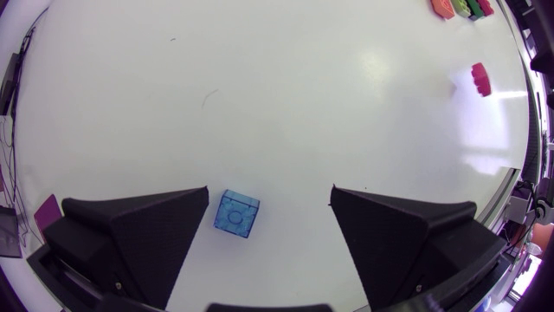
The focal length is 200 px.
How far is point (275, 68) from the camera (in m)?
0.165
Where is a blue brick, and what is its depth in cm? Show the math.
Position in the image: (237, 215)
Endpoints: (218, 207), (254, 220)
Apparent size = sqrt((254 - 218)^2 + (220 - 207)^2) = 38 px
Real size ≈ 3.1 cm
Depth = focal length * real size / apparent size = 200 * 3.1 / 38 = 16.3 cm
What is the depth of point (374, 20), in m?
0.161
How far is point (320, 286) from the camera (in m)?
0.171
